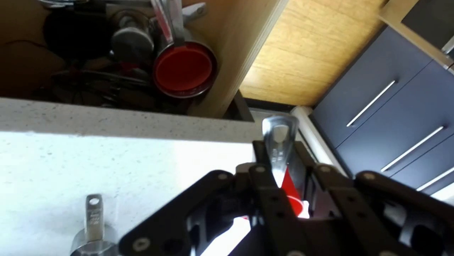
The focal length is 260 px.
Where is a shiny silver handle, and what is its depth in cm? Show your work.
Location: (393, 82)
Edges: (346, 126), (395, 80)
Apparent size = √((395 - 346)² + (126 - 80)²) = 67 px
Physical size ≈ 34.0 cm
Depth = focal length × physical size / apparent size = 260 × 34.0 / 67 = 131.9 cm
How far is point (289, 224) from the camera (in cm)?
8.2
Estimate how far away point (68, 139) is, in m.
0.214
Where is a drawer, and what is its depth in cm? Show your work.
Location: (391, 61)
Edges: (319, 128), (410, 43)
Apparent size = √((410 - 319)² + (128 - 43)²) = 125 px
Physical size ≈ 64.9 cm
Depth = focal length × physical size / apparent size = 260 × 64.9 / 125 = 135.0 cm
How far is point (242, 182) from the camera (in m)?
0.124
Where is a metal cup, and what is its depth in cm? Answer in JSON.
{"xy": [95, 239], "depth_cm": 30.8}
